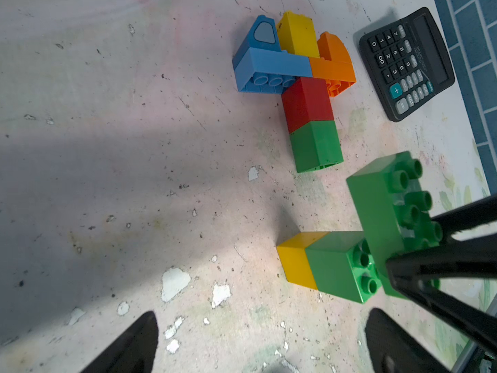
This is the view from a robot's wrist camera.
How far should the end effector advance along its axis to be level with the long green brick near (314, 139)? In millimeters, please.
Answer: Around 133mm.
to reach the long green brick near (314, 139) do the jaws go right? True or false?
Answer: True.
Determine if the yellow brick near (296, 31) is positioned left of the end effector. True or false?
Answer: False.
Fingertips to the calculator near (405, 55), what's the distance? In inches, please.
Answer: Around 15.0in.
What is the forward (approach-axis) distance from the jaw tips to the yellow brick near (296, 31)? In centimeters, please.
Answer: Around 18.2cm.
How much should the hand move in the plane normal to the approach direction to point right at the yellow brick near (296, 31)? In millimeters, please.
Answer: 31mm to the right / 108mm up.
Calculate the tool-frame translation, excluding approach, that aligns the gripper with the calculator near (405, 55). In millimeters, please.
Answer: 206mm to the right / 92mm up.
